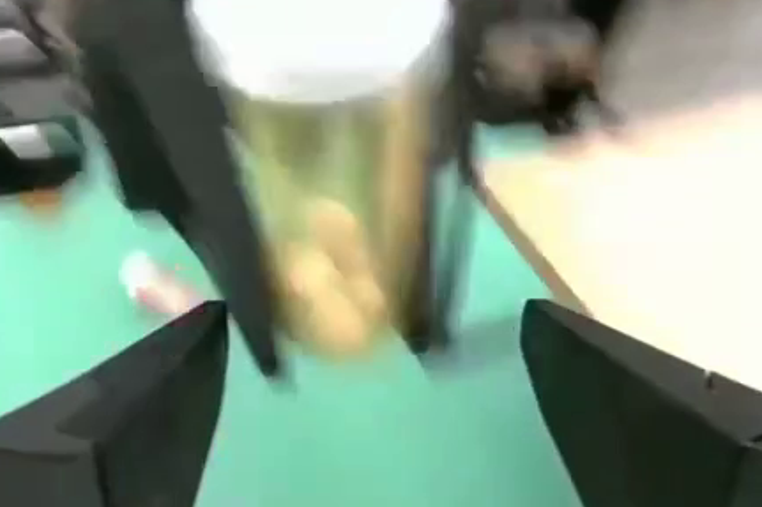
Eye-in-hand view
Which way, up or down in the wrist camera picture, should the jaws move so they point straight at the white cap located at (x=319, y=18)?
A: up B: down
A

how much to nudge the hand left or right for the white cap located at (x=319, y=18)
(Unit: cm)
Left by 1.0 cm.

